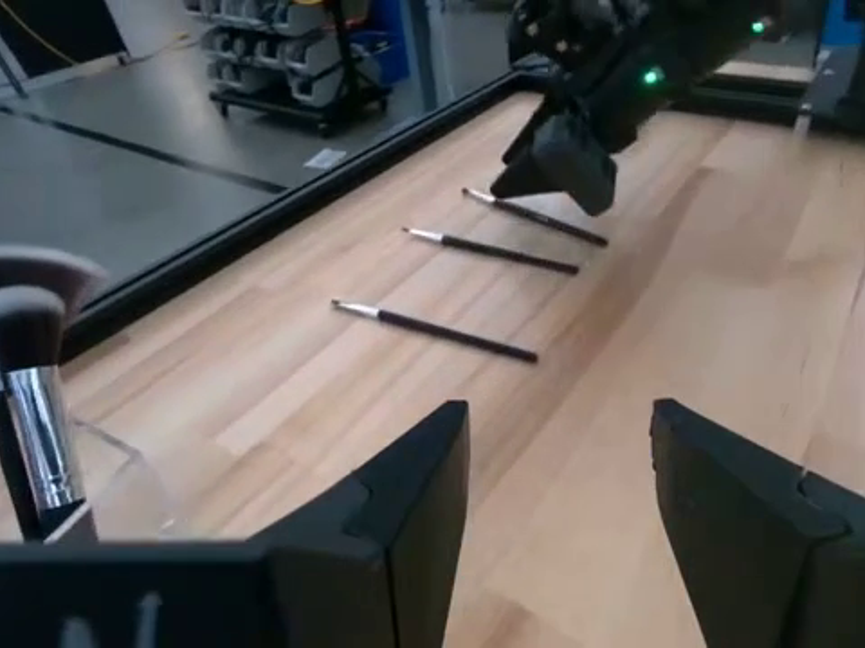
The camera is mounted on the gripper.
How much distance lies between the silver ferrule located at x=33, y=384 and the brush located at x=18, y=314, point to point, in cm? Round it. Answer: 2 centimetres
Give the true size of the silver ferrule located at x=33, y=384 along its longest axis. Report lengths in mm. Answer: 45 millimetres
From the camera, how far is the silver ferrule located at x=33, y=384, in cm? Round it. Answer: 19 centimetres
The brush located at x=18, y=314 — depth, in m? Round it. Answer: 0.19 metres
